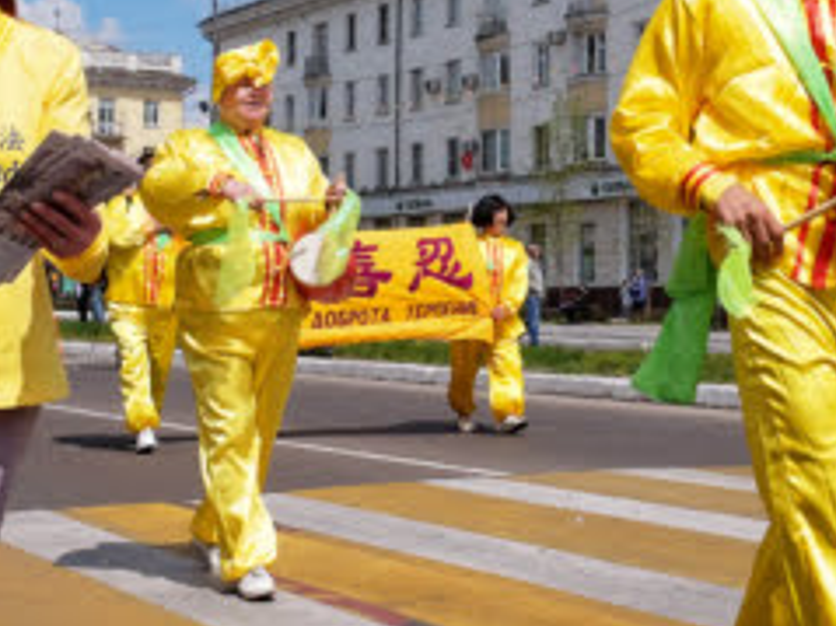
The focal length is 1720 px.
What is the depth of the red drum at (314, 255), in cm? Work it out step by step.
Opposite edges: (313, 232), (313, 301)
Real span ~ 24.8 cm
Apparent span = 301 - 232 = 69 px
Distance = focal length * real span / apparent span = 1720 * 24.8 / 69 = 618.2 cm
